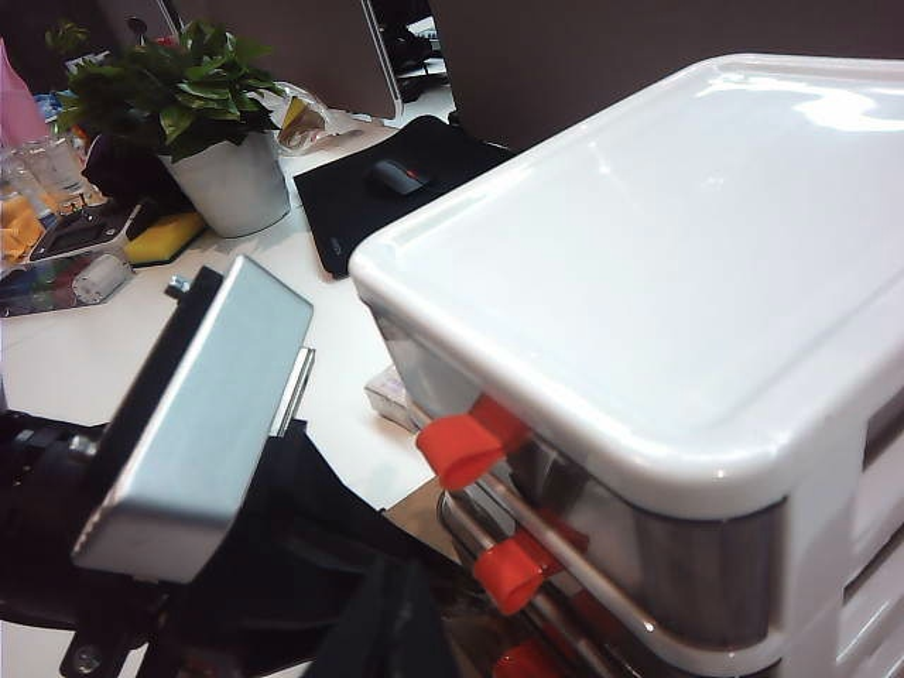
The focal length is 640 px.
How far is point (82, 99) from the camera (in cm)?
80.5
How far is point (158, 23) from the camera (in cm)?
228.0
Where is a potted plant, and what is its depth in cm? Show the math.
Position in the image: (177, 98)
Edges: (164, 164), (249, 41)
Span in pixels = sqrt((249 - 164)^2 + (164 - 41)^2) = 150 px
True span ≈ 19.6 cm
Depth = focal length * true span / span in pixels = 640 * 19.6 / 150 = 83.6 cm
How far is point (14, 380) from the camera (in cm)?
74.9
